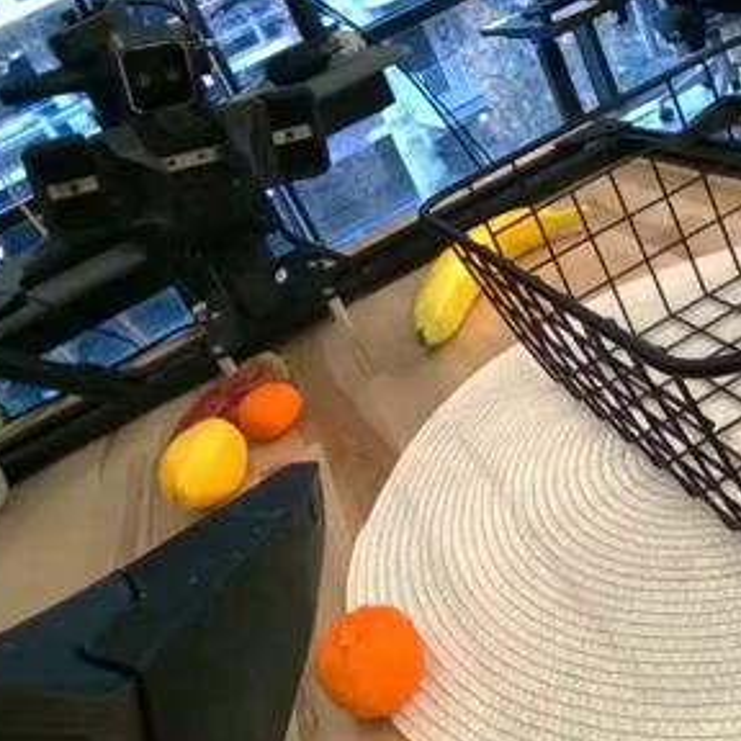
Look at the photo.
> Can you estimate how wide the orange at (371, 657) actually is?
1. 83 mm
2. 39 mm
2.
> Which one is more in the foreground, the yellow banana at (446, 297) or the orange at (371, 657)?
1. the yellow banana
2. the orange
2.
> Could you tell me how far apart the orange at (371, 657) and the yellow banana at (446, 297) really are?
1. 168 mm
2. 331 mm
2.
